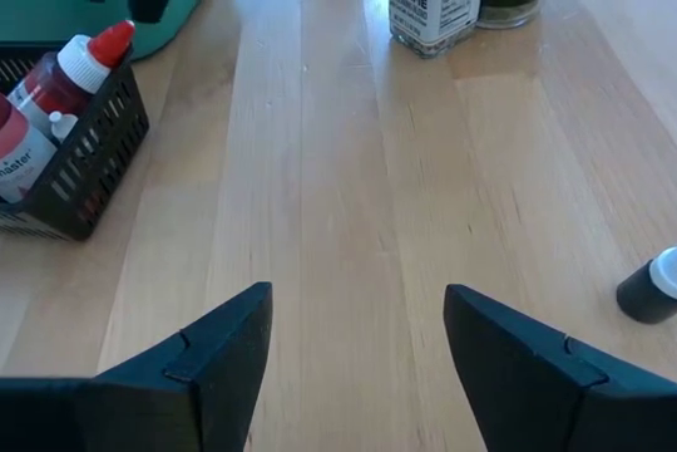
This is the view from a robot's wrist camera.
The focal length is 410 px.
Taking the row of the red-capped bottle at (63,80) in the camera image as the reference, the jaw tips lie below it.
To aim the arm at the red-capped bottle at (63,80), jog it 143 mm left and 57 mm up.
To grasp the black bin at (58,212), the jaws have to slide left.
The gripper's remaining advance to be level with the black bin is 89 mm.
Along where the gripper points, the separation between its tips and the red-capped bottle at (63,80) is 124 mm.
